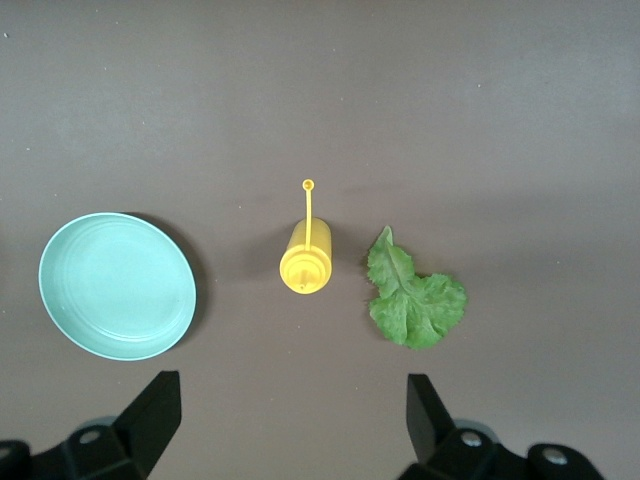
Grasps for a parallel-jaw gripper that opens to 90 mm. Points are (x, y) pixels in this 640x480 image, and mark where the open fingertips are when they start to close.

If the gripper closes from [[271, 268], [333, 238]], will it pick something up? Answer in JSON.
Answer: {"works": true}

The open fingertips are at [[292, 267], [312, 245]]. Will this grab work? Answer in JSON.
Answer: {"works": false, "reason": "too_narrow"}

